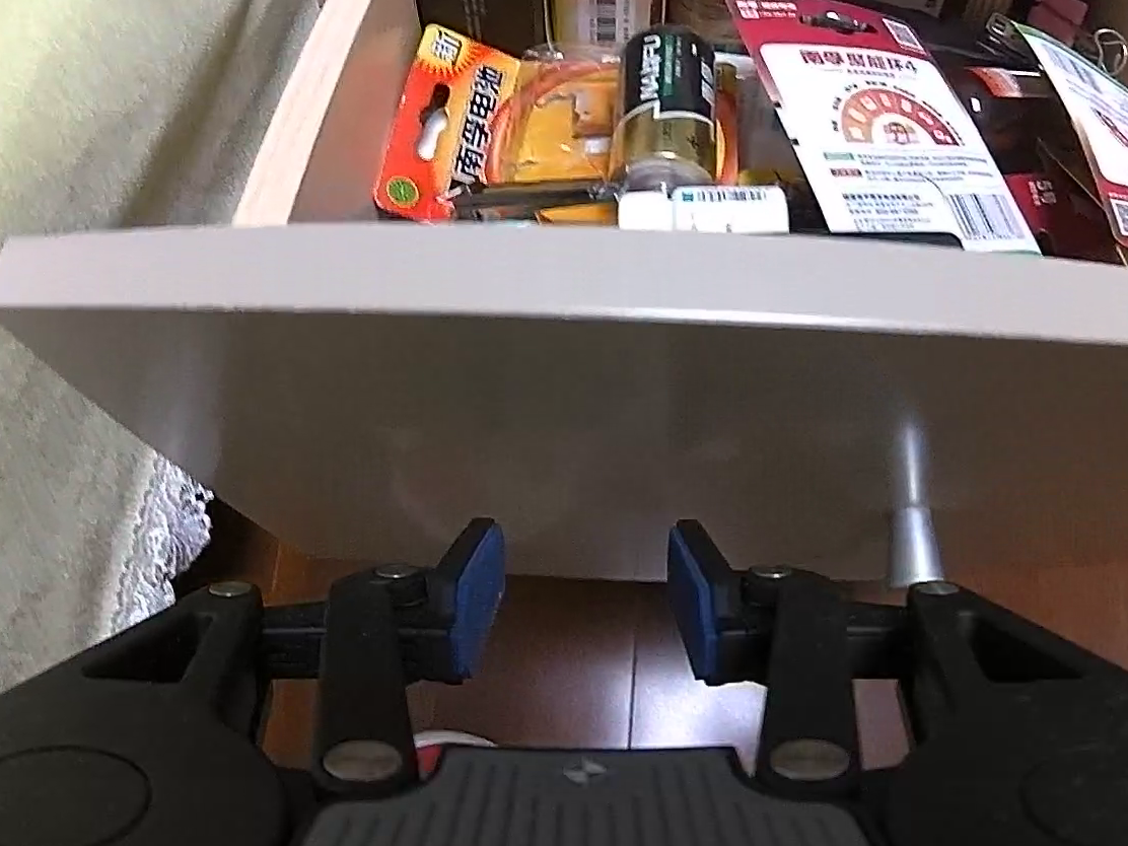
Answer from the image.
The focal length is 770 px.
For a 1 cm opening, is the battery narrow enough? no
Distance of the battery from the lens? 21.0 cm
